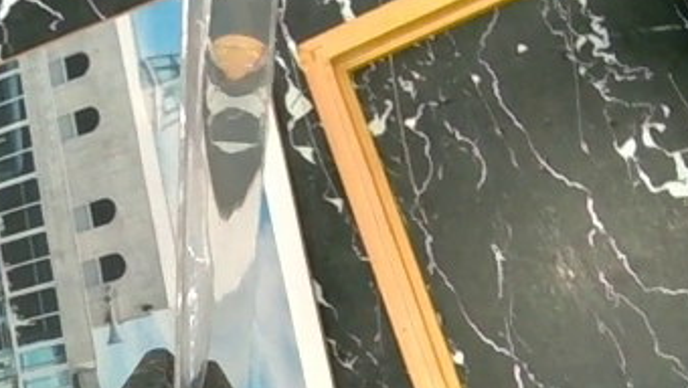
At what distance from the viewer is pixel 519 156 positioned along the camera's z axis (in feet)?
1.54

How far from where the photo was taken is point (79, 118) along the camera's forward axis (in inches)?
21.07

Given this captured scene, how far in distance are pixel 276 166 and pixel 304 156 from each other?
0.055 ft

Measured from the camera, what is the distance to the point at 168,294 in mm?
500

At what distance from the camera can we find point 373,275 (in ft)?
1.56

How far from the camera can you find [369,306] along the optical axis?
1.558 ft

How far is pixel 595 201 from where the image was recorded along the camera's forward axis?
455 millimetres

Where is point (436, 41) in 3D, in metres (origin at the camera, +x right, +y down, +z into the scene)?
(0.047, -0.080, 0.489)

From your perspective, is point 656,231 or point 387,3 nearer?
point 656,231

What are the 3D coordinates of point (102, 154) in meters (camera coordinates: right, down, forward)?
(-0.149, -0.025, 0.527)

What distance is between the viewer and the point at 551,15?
477 mm

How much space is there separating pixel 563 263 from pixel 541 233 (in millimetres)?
18

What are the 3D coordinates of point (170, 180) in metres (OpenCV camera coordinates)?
(-0.103, -0.008, 0.512)

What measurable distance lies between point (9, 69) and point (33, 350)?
186 millimetres

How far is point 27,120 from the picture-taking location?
54.6cm

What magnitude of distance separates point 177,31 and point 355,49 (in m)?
0.11

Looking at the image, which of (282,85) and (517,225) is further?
(282,85)

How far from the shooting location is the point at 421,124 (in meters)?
0.48

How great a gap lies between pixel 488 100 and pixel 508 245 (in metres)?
0.08
